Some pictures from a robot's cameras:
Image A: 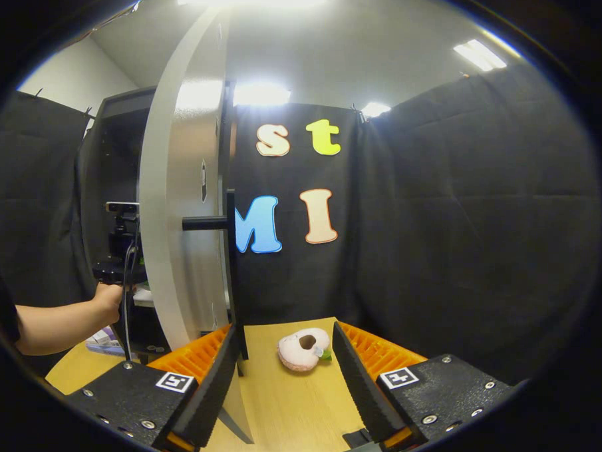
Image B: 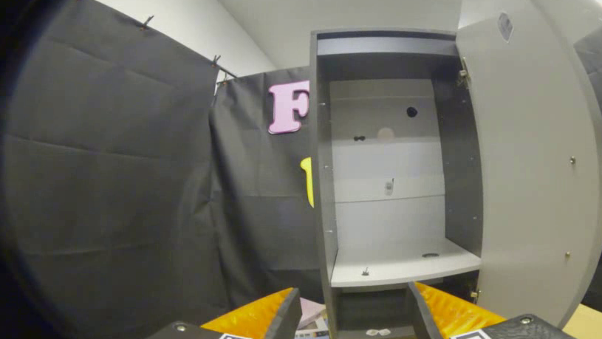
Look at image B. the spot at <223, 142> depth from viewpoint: 1.312 m
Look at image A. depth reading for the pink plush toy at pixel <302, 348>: 0.520 m
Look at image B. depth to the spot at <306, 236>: 1.081 m
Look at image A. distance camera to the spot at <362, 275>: 0.948 m
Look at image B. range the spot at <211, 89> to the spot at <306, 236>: 1.187 m
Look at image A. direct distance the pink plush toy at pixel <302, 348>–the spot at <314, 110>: 1.310 m
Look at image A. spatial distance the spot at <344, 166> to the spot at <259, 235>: 0.605 m
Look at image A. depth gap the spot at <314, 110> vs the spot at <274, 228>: 0.166 m
